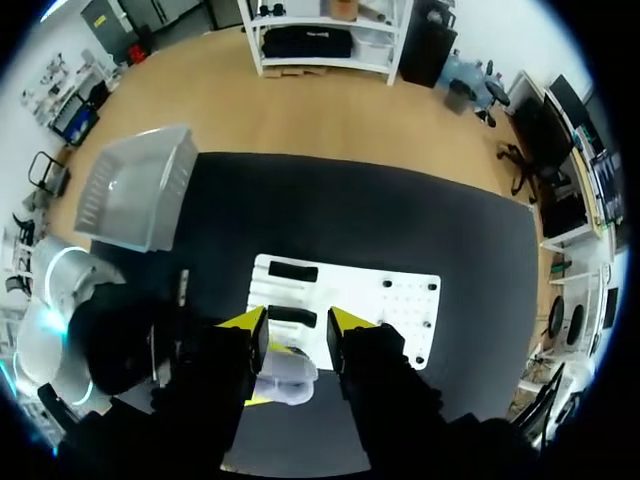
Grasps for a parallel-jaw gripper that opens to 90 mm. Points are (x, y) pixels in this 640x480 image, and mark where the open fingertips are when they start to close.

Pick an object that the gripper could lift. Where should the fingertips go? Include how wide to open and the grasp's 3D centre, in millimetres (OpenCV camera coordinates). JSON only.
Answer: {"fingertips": [[291, 286], [296, 258]], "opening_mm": 41, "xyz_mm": [-17, 55, 299]}

